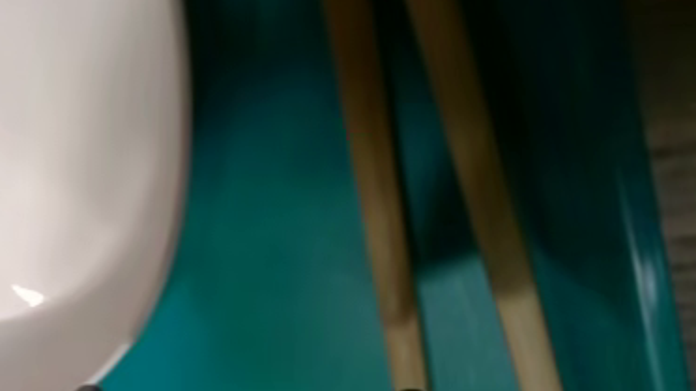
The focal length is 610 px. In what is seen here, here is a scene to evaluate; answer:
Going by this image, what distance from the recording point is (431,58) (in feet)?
0.323

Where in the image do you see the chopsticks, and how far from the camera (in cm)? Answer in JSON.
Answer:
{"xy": [367, 144], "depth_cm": 10.6}

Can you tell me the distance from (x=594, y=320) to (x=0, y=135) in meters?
0.121

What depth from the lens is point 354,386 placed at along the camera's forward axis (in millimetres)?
132

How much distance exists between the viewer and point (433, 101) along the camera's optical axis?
103mm

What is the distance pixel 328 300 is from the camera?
0.123 metres

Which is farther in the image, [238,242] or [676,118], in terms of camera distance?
[238,242]

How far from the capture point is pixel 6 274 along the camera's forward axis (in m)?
0.133

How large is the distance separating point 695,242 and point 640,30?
0.116ft

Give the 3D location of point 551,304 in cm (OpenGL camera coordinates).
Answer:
(3.5, -1.9, -11.4)

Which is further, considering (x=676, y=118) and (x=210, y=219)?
(x=210, y=219)

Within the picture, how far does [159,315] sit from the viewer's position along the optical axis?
5.21 inches

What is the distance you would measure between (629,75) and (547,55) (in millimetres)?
12

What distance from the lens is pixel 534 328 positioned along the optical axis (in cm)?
11.5

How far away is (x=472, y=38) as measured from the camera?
0.098m

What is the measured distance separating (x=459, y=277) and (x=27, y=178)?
0.300ft

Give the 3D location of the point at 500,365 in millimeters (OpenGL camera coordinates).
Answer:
(29, -33, -123)
